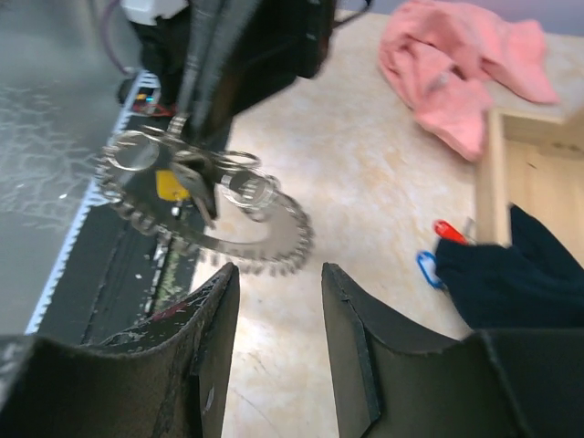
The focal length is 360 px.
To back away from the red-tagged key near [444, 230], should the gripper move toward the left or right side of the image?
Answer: left
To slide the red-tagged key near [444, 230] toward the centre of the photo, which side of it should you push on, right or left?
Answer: right
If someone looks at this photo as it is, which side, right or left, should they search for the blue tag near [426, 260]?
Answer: right
